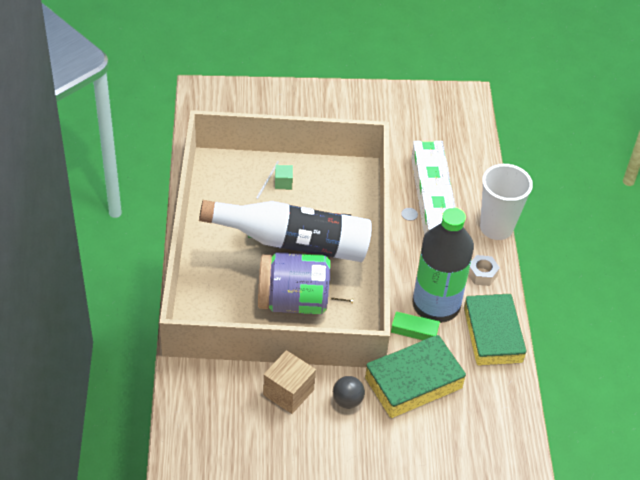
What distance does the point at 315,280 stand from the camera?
166.5 centimetres

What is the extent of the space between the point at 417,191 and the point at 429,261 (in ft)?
0.85

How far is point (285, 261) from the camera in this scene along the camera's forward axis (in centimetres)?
167.7

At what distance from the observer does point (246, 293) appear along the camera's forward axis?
174.0 centimetres

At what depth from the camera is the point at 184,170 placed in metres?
1.79

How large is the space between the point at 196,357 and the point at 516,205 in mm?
501

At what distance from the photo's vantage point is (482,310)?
171.1 cm

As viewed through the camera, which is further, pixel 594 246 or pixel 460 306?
pixel 594 246

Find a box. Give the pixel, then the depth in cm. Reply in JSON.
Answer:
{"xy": [431, 181], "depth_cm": 185.0}

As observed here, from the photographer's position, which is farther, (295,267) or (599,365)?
(599,365)

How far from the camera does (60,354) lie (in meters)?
2.17

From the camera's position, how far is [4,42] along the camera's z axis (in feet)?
5.40

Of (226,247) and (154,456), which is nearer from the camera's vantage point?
(154,456)

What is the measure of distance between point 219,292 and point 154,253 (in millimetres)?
1061

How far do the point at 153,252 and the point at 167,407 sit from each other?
118.8cm

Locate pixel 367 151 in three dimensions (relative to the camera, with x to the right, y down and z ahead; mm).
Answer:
(73, -137, 1915)

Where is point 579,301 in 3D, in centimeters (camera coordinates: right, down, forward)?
(57.5, 13.6, 274.5)

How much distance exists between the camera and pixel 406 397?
5.263ft

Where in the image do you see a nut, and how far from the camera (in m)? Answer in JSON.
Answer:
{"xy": [486, 265], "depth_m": 1.787}
